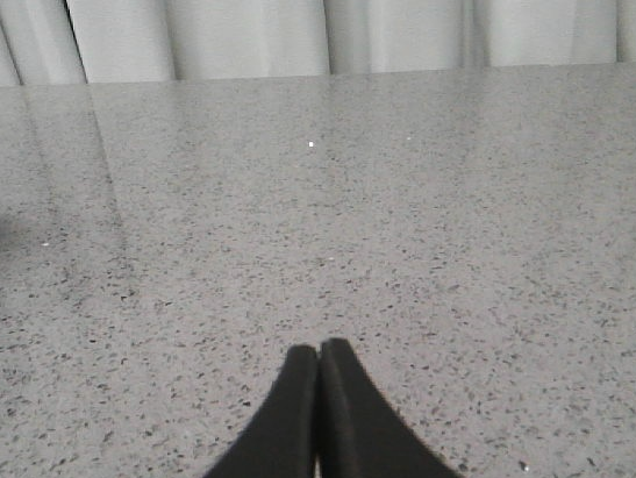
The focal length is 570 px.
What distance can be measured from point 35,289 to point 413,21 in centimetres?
44.7

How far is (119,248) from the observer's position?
30.4 centimetres

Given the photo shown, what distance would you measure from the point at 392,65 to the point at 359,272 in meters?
0.38

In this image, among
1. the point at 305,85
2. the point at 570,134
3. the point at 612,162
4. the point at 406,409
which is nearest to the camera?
the point at 406,409

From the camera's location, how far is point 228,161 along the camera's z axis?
402mm

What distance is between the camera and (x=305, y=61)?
599 mm

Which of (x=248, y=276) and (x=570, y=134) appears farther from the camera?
(x=570, y=134)

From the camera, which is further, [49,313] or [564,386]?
[49,313]

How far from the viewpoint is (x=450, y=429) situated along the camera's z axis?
0.613 feet

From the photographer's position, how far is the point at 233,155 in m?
0.41

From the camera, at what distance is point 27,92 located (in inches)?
23.46

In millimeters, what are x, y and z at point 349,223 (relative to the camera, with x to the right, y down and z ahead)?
(17, -8, 312)

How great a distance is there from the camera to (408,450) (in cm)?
7.5

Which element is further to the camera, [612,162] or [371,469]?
[612,162]

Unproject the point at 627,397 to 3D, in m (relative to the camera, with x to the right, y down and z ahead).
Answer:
(0.104, 0.053, 0.194)

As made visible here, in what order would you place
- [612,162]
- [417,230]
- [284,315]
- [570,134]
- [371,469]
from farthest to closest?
[570,134], [612,162], [417,230], [284,315], [371,469]

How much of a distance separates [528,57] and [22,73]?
539 millimetres

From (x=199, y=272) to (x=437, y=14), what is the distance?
1.356 ft

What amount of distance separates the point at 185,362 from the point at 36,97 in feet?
1.52

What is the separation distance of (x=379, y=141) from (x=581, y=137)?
0.14 m

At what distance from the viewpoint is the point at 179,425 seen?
19.6 cm

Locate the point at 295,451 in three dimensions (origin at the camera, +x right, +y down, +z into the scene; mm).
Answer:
(-3, 28, 76)

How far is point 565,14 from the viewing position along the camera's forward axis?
55.1 cm
